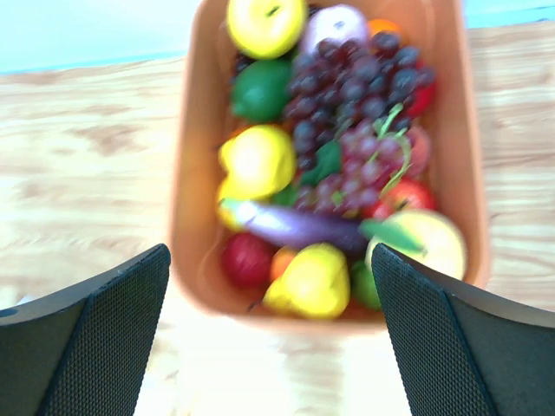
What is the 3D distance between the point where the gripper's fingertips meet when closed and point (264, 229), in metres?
0.187

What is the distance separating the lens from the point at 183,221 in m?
0.331

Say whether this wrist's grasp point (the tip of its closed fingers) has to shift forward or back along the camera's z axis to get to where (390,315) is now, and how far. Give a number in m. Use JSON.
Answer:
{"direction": "back", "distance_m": 0.023}

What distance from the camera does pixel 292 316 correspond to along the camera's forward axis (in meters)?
0.285

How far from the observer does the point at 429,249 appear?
249 mm

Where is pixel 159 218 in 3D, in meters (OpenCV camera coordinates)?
(-0.172, 0.018, 0.504)

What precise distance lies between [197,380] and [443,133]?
41.8cm

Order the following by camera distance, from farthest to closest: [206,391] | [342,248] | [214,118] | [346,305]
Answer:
[206,391]
[214,118]
[342,248]
[346,305]

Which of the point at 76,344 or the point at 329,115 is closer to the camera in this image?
the point at 76,344

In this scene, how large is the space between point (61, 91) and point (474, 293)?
72.5 centimetres

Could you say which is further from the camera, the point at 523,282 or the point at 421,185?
the point at 523,282

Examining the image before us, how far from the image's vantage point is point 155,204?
512 mm

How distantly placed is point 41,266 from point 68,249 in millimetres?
55

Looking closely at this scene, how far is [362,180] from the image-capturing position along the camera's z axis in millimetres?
327

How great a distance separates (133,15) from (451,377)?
0.603m

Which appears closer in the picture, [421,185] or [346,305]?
[346,305]

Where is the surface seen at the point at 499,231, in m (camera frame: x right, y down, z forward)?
(0.272, 0.031, 0.401)

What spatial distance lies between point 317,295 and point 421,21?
327mm

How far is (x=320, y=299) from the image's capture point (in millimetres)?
274

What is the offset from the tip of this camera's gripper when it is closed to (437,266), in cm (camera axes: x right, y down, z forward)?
(12.1, 2.4, 9.6)

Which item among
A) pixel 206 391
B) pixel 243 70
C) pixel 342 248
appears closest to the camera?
pixel 342 248

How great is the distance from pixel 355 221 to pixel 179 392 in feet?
1.066

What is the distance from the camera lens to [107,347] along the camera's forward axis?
9.3 centimetres

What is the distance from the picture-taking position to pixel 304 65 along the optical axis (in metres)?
0.324

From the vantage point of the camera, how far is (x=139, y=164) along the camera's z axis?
0.535m

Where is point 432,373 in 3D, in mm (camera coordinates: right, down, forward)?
(45, 47, 94)

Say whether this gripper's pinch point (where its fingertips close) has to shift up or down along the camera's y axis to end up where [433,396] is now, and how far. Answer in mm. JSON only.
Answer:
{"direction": "down", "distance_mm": 33}
